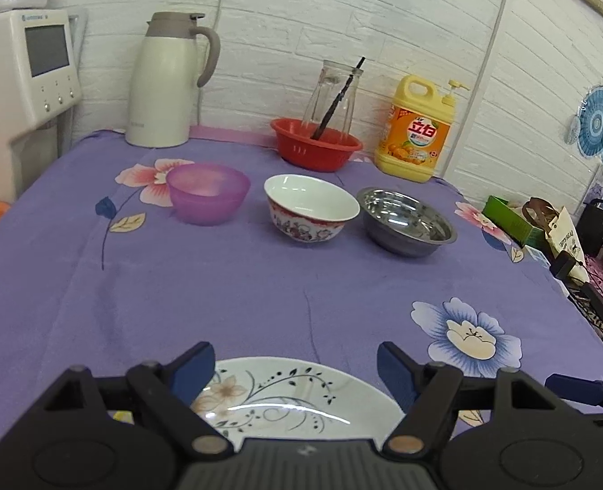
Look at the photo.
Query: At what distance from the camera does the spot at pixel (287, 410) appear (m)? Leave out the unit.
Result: 0.183
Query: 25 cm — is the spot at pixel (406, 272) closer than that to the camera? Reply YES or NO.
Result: NO
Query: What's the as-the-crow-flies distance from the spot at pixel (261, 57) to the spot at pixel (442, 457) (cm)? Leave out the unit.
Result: 72.1
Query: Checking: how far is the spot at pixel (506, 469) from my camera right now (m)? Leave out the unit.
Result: 0.043
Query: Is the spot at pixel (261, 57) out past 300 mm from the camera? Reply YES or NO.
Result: YES
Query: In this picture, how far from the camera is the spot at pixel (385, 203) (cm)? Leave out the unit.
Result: 45.9
